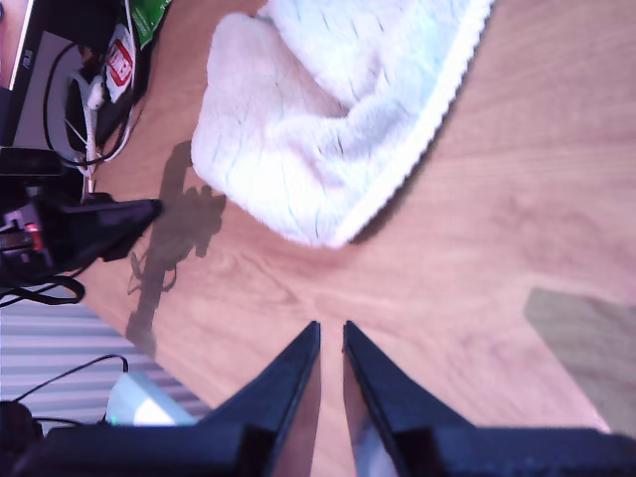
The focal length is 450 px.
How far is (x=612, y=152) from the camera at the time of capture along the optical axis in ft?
0.48

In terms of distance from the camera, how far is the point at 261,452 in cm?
6.3

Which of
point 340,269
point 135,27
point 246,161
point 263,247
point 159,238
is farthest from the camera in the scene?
point 135,27

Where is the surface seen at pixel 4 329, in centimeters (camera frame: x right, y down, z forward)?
(-64.0, 17.7, 90.0)

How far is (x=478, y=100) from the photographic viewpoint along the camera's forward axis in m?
0.19

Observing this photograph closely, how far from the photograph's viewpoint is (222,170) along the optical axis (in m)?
0.29

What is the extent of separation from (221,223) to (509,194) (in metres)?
0.26

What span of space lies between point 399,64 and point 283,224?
0.321 feet

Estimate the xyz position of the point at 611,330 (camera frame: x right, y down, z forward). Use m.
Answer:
(0.089, 0.028, 0.140)

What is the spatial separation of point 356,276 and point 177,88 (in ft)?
1.25

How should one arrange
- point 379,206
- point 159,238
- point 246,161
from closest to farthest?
point 379,206
point 246,161
point 159,238

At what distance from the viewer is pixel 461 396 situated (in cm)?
17.7

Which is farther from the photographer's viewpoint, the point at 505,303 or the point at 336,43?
the point at 336,43

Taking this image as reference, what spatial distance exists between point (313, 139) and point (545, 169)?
0.11 meters

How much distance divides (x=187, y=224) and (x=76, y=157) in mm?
542

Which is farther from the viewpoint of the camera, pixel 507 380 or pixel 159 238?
pixel 159 238

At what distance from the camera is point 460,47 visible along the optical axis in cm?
19.8

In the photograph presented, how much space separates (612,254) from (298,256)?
17.4 cm

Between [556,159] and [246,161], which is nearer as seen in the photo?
[556,159]

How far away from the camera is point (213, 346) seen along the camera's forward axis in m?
0.35

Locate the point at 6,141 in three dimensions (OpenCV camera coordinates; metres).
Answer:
(-0.502, -0.157, 0.710)

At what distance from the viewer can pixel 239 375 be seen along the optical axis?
12.44 inches

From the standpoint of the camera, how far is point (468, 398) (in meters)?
0.17
